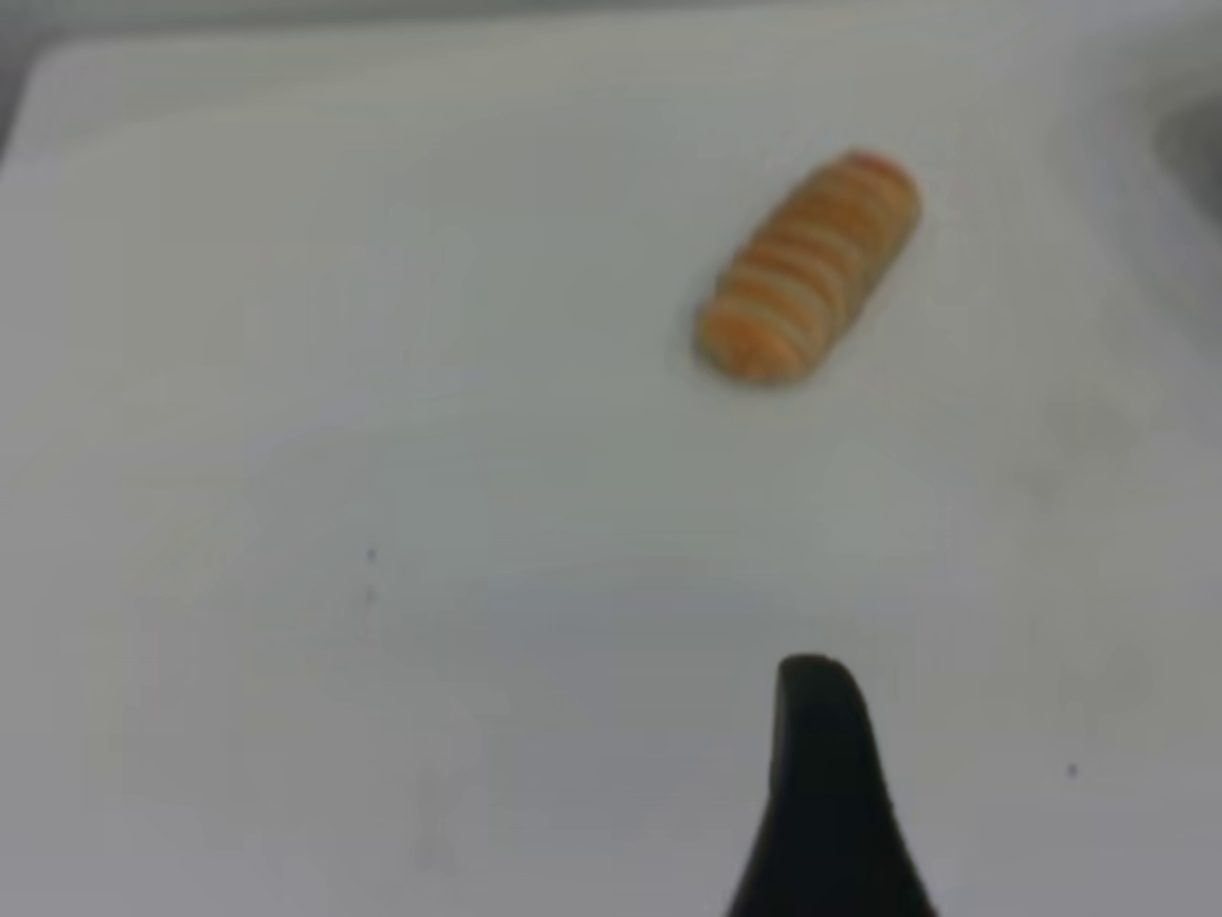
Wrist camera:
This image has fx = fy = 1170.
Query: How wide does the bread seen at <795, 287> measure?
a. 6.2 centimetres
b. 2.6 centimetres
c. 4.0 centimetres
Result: a
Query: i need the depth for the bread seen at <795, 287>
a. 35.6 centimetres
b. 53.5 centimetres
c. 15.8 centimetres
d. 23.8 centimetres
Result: b
